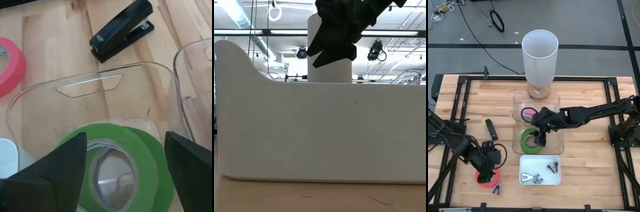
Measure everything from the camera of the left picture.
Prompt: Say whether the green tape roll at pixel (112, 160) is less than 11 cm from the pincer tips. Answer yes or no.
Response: no

